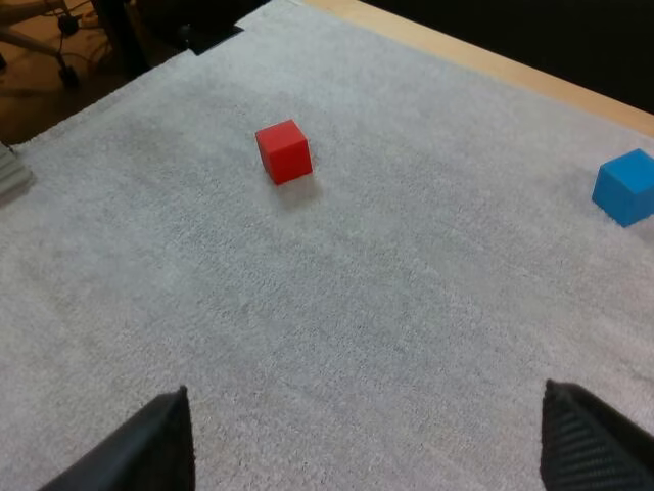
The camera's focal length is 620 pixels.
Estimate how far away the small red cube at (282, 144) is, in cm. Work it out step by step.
Actual size: about 5.3 cm
Endpoints: (275, 125), (294, 178)
Apparent size = sqrt((294 - 275)^2 + (178 - 125)^2) = 56 px
Depth = focal length * actual size / apparent size = 620 * 5.3 / 56 = 58.7 cm
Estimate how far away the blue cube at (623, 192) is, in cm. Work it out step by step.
Actual size: about 5.7 cm
Endpoints: (623, 155), (623, 226)
Apparent size = 226 - 155 = 71 px
Depth = focal length * actual size / apparent size = 620 * 5.7 / 71 = 49.8 cm
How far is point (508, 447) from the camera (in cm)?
41.7
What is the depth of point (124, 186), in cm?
63.3
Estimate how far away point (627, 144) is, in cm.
57.6
